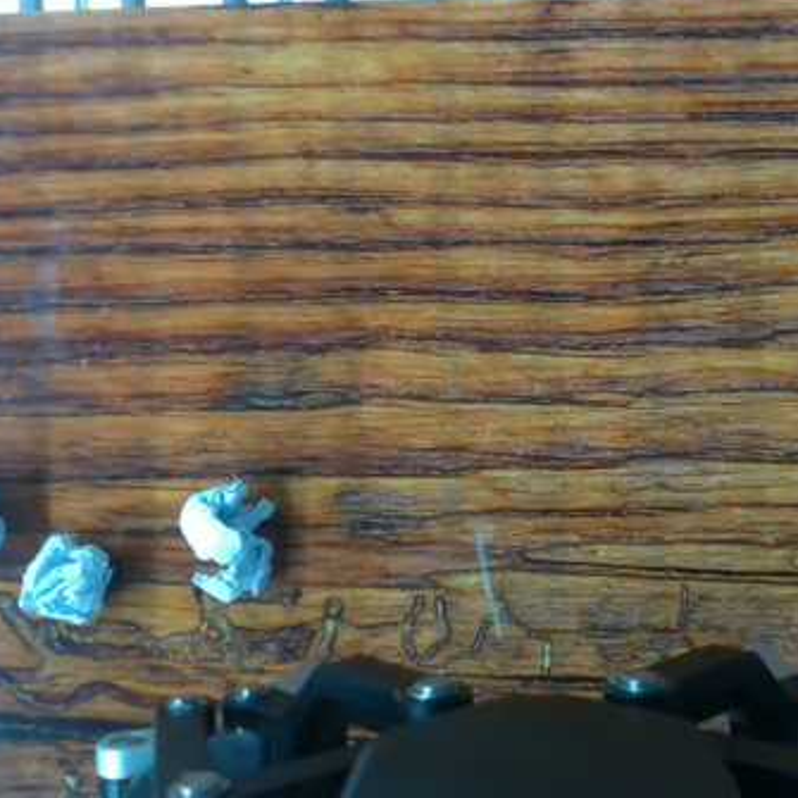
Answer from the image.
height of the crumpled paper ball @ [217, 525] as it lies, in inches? 0.7 inches
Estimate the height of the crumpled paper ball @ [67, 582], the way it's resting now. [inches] 0.9 inches
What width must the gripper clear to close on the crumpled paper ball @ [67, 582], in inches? 1.1 inches
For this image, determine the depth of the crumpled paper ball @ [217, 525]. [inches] 16.0 inches
